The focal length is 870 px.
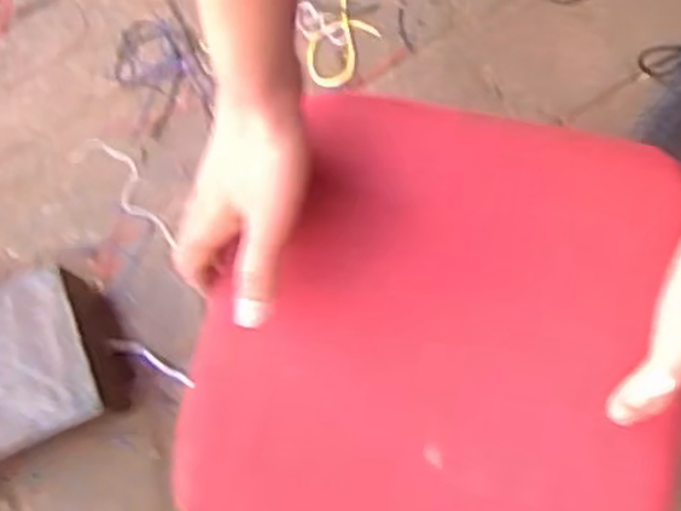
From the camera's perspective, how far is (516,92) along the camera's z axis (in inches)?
28.80

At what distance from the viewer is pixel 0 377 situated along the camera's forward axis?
24.58 inches

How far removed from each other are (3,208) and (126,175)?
0.334 ft

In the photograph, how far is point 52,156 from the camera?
0.736 m

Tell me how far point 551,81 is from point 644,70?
7.8 cm

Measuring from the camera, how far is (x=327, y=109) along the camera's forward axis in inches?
19.24

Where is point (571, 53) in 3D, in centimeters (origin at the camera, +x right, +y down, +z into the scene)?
(20.2, -17.7, 73.3)

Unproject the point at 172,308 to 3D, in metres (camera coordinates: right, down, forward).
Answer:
(-0.133, 0.040, 0.705)

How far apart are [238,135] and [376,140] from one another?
0.115 metres

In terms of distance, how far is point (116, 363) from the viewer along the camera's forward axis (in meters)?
0.677

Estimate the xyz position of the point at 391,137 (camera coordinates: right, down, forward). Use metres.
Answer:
(0.030, -0.069, 0.493)

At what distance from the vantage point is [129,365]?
68.0 centimetres

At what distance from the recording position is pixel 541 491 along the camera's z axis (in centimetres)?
45.0

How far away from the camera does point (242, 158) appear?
406 millimetres

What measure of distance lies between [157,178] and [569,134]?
37.5 cm

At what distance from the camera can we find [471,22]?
754 millimetres
